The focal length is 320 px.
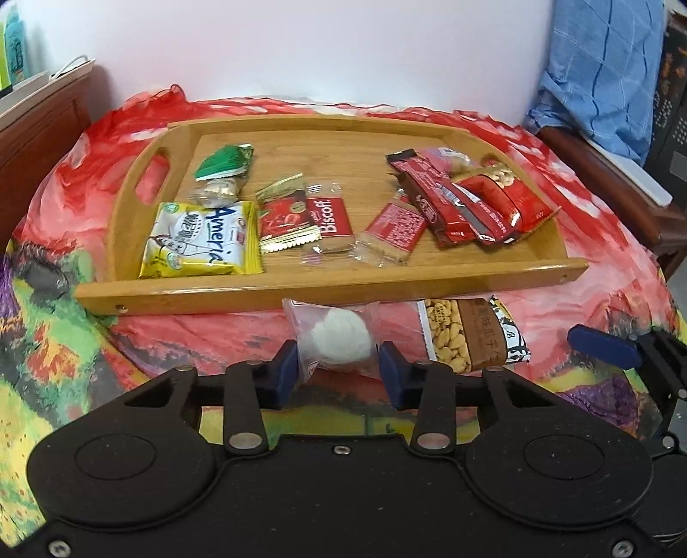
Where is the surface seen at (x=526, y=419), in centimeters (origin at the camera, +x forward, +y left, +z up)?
(6.1, -4.4, -3.5)

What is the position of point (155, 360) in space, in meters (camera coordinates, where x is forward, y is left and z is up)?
(0.154, 0.105, -0.050)

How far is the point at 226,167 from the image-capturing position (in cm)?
23.0

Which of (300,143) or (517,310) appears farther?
(300,143)

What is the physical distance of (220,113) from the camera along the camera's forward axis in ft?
1.28

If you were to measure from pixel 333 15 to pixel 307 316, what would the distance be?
56.0 cm

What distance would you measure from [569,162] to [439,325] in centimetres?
56.8

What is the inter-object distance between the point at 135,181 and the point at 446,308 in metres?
0.24

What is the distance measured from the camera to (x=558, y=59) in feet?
1.49

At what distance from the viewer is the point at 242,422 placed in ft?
0.22

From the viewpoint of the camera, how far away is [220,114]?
15.23 inches

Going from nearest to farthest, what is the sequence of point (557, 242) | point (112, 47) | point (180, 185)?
point (557, 242), point (180, 185), point (112, 47)

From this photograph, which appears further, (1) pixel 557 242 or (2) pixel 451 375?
(1) pixel 557 242

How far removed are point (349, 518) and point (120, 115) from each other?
24.94 inches

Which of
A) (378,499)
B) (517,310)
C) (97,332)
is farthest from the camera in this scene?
(517,310)

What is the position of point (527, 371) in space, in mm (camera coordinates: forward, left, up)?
(178, -122, -66)

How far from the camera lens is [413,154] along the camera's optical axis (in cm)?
30.6

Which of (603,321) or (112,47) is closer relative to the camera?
(603,321)

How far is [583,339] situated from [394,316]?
133 mm

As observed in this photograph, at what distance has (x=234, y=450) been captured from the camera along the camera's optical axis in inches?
2.20

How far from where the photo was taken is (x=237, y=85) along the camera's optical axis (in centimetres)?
51.0

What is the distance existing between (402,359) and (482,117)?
66.4cm

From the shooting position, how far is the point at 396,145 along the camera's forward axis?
340 mm
